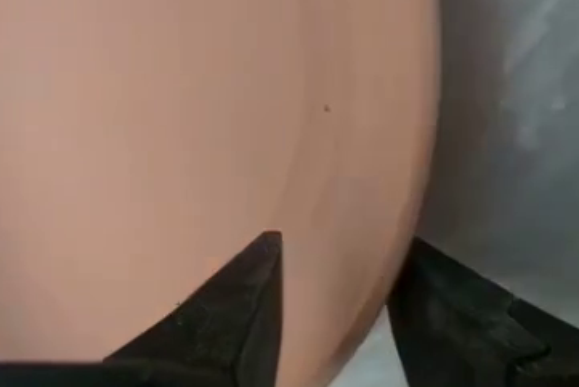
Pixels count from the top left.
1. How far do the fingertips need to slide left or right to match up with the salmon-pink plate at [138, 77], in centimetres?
5.2 cm left
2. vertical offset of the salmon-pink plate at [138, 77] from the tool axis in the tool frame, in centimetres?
2.8 cm up
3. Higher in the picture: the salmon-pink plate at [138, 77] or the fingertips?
The salmon-pink plate at [138, 77]
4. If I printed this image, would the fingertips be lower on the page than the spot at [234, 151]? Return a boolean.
True
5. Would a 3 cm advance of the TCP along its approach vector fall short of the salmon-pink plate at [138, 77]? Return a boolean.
True
